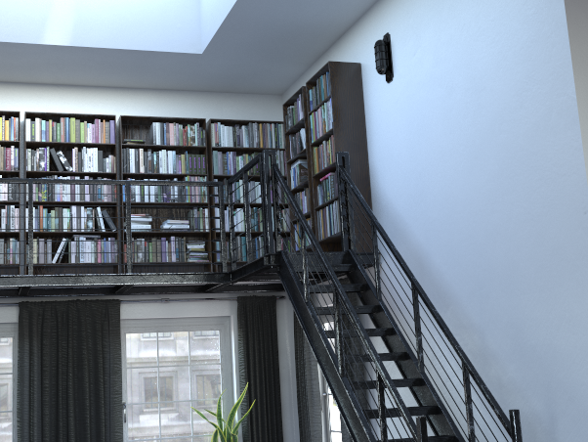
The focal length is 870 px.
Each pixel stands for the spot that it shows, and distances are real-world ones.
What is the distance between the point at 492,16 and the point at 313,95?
2.45m

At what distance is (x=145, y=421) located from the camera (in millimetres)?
8291

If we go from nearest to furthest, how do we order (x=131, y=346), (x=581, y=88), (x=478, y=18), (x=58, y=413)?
(x=581, y=88) → (x=478, y=18) → (x=58, y=413) → (x=131, y=346)

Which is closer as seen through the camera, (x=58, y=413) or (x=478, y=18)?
(x=478, y=18)

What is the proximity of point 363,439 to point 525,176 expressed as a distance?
6.01 feet

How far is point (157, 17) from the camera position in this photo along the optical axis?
308 inches

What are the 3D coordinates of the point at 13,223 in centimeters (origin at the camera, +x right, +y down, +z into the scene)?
(-257, 2, 781)

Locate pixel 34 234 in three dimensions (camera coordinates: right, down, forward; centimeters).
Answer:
(-241, 12, 792)

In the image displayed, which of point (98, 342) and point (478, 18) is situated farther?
point (98, 342)

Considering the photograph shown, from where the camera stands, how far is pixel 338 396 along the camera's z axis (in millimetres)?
5604

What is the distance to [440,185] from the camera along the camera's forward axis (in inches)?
240

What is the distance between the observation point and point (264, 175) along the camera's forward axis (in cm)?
681

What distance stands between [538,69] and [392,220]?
80.8 inches

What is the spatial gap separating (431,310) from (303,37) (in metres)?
3.14

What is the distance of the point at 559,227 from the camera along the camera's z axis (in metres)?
4.86

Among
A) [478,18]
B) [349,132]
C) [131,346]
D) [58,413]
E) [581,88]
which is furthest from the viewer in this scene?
[131,346]

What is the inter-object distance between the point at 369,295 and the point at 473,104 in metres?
1.65

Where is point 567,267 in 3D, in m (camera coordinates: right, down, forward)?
(1.48, 0.25, 4.79)

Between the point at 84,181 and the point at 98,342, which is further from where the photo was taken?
the point at 98,342

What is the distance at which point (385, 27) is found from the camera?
6.90 m

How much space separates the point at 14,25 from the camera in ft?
24.1

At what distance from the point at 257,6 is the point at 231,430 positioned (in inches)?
157

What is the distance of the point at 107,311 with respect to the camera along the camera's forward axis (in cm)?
813
